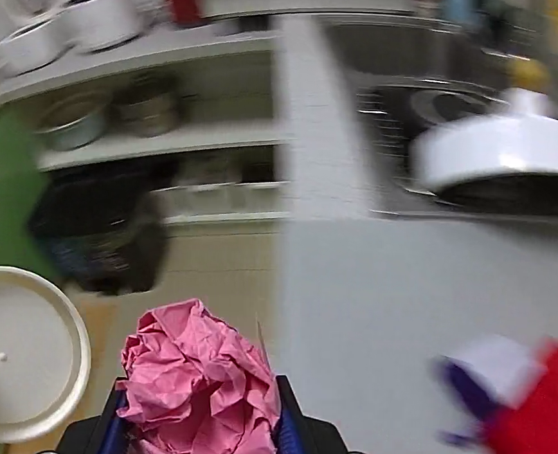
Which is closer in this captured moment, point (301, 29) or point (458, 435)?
point (458, 435)

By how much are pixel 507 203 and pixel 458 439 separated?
27.3 cm

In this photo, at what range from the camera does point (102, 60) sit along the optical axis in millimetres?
1027

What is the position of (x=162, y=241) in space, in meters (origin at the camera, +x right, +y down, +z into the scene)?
(-0.445, 0.052, 1.481)

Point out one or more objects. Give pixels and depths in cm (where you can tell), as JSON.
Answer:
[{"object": "grey counter", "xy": [422, 286], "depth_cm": 33.0}, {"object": "pink paper", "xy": [201, 399], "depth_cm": 10.0}, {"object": "dark bin", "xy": [102, 241], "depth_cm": 115.7}, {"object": "lid", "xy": [2, 354]}]

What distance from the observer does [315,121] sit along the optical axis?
527 millimetres

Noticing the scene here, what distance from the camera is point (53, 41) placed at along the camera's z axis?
1103 millimetres

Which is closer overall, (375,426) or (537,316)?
(375,426)

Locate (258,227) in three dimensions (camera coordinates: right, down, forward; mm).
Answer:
(-78, 4, 1533)

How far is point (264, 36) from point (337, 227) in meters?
0.804

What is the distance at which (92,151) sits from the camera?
131.0 cm

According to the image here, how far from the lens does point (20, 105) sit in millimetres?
1163

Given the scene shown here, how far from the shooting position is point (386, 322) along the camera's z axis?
0.306 meters

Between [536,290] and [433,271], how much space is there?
0.371ft

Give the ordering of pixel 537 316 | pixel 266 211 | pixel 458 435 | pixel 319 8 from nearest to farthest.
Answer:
pixel 458 435 < pixel 537 316 < pixel 319 8 < pixel 266 211

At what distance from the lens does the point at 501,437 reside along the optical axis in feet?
0.723

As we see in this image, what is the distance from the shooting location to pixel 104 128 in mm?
1373

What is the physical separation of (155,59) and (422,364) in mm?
1032
